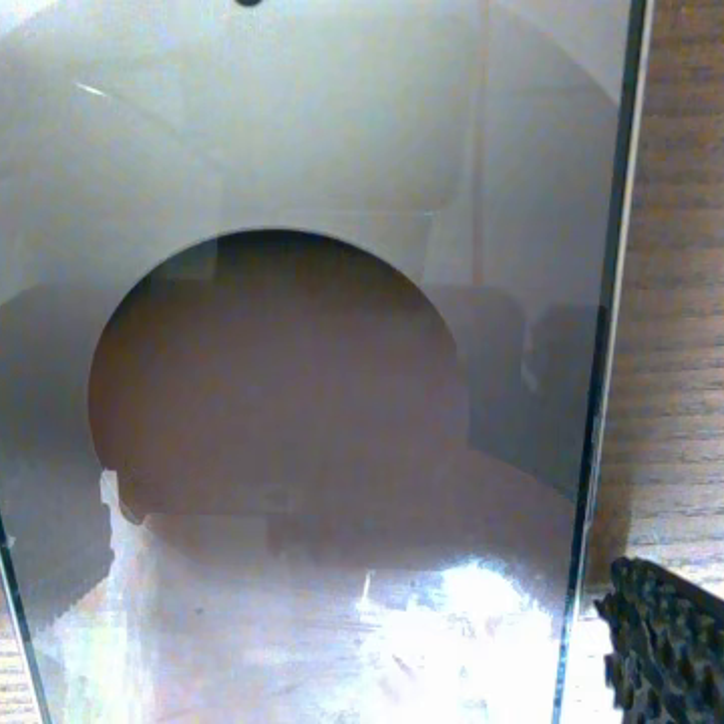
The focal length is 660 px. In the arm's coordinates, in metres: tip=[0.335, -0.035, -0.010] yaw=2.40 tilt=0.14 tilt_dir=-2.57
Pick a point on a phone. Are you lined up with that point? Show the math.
Phone: at (270, 202)
Where the gripper would land: (293, 584)
Offset right in the picture ≈ -0.004 m
Offset up in the picture ≈ 0.056 m
Picture right, in the arm's axes = (cos(yaw), sin(yaw)) = (cos(2.40), sin(2.40)) = (-0.737, 0.675)
Picture up, in the arm's axes = (-sin(yaw), cos(yaw)) = (-0.675, -0.737)
Move = offset right * picture right + offset up * picture up = -0.004 * (-0.737, 0.675) + 0.056 * (-0.675, -0.737) = (-0.035, -0.044) m
Goal = tip + move = (0.335, -0.035) + (-0.035, -0.044) = (0.300, -0.079) m
Distance to move = sqrt((-0.035)^2 + (-0.044)^2) = 0.056 m
Lined up (within 0.02 m)? 0.056 >= 0.02, so no
